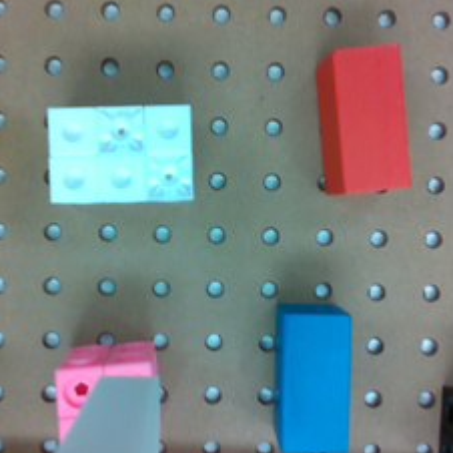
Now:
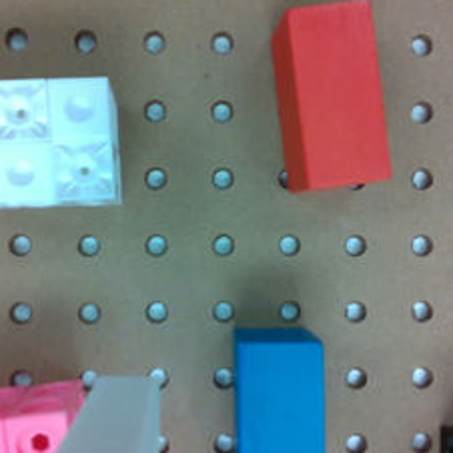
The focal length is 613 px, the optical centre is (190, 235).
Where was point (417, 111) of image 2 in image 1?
[434, 129]
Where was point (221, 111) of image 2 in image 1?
[272, 127]
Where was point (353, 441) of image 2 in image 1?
[370, 397]
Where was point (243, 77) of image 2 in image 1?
[291, 99]
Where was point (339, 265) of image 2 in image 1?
[365, 254]
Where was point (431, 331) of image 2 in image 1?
[438, 310]
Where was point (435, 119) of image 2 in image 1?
[448, 136]
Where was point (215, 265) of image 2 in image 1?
[263, 252]
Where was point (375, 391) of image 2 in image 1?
[390, 357]
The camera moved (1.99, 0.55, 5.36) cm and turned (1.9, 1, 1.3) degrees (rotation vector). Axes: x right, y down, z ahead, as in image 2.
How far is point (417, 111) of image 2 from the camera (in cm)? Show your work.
In image 1: (434, 129)
Lens distortion: small
Corrected for the turn = (434, 129) rotated by (-1.9, -1, -1.3) degrees = (418, 145)
Shift in y = 145 - 111 = 34 px
Pixels from centre = 145 - 235 = -90 px
Depth = (focal length · move down - pixels from centre · move ahead) / shift = (613 · 0.55 - (-90) · 5.36) / 34 = (337.15 - (-482.4)) / 34 = 819.55 / 34 = 24.1 cm
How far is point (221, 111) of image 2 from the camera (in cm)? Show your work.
In image 1: (272, 127)
Lens distortion: small
Corrected for the turn = (272, 127) rotated by (-1.9, -1, -1.3) degrees = (259, 146)
Shift in x = 259 - 221 = 38 px
Pixels from centre = 259 - 190 = 69 px
Depth = (focal length · move right - pixels from centre · move ahead) / shift = (613 · 1.99 - 69 · 5.36) / 38 = (1219.87 - 369.84) / 38 = 850.03 / 38 = 22.4 cm
